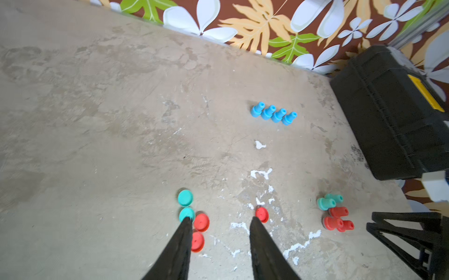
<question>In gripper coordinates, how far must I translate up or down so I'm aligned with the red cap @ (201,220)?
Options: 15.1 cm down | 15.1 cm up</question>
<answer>15.1 cm down</answer>
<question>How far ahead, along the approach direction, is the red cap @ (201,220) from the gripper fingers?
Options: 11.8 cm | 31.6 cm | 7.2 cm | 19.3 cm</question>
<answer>11.8 cm</answer>
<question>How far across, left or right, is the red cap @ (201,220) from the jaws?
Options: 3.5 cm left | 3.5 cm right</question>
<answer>3.5 cm left</answer>
